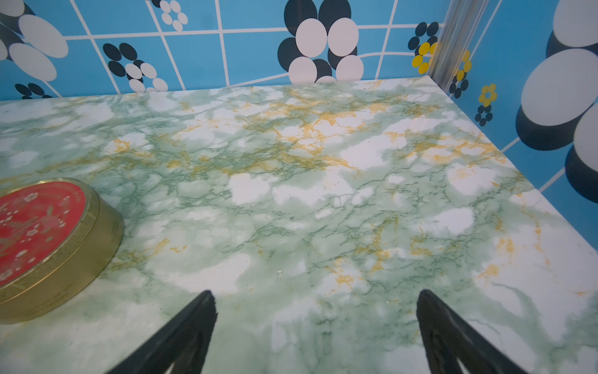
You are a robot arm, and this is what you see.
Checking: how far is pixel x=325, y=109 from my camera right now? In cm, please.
Estimated at 32.8 centimeters.
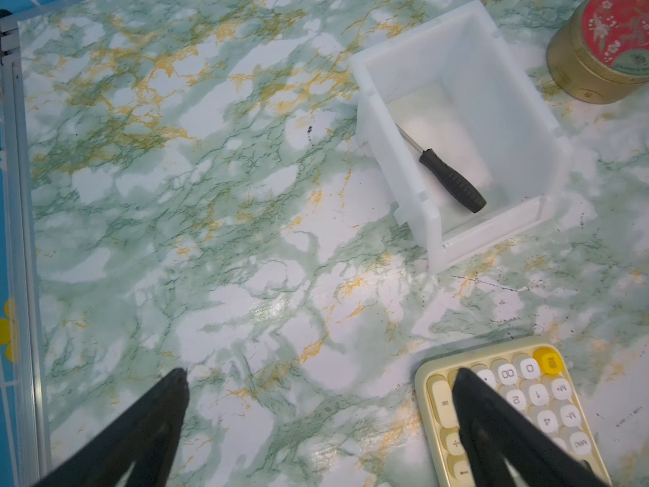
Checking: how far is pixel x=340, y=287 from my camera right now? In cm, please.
Estimated at 27.6 centimeters.
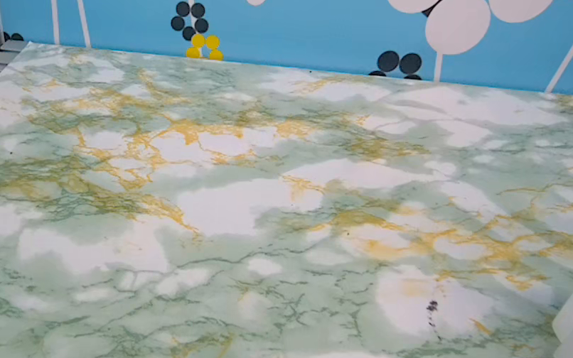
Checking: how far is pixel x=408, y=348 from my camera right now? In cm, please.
Estimated at 24.6 centimeters.
